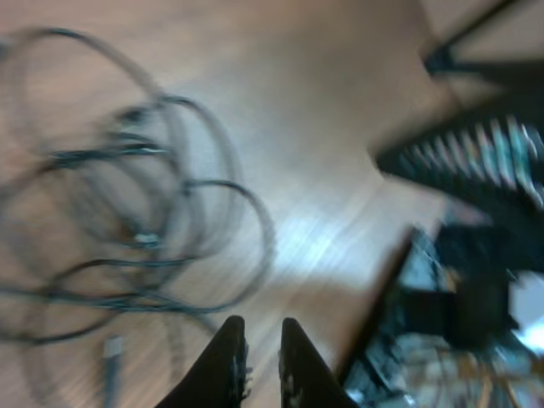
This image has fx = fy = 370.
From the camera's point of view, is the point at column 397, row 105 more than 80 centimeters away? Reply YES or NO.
NO.
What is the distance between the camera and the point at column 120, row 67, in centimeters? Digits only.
28.5
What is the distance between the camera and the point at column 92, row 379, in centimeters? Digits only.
24.4
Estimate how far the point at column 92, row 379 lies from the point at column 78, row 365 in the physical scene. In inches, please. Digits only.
0.5
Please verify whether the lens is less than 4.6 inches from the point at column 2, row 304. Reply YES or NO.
NO.
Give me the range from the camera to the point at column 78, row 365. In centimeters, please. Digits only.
23.9
